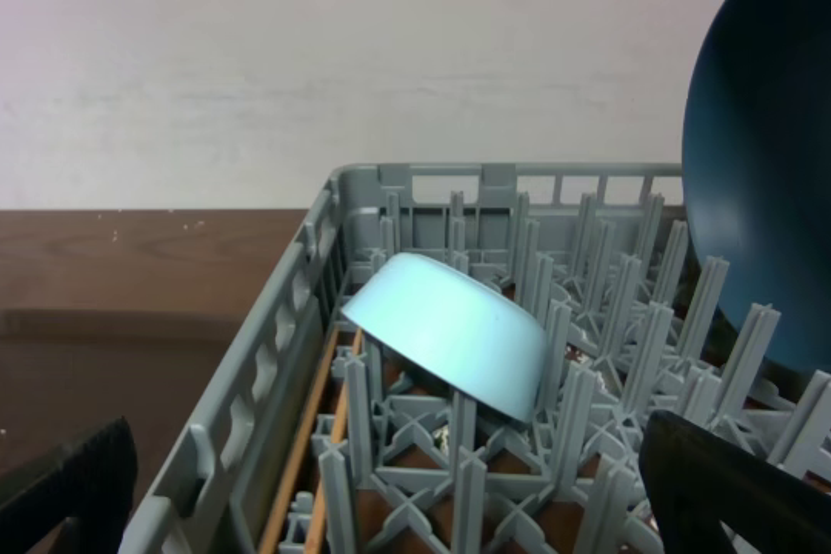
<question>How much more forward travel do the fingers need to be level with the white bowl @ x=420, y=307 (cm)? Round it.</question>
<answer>Roughly 14 cm.</answer>
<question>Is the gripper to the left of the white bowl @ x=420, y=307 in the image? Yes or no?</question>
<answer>yes</answer>
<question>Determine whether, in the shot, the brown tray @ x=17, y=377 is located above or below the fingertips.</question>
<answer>The brown tray @ x=17, y=377 appears above the fingertips in the shot.</answer>
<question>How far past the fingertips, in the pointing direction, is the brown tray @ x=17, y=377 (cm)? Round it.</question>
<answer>Still 23 cm.</answer>
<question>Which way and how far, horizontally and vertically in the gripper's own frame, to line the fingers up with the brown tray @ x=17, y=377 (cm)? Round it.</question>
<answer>Move 28 cm left and 15 cm down.</answer>
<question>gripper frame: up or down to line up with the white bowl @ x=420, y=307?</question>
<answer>Move down.</answer>
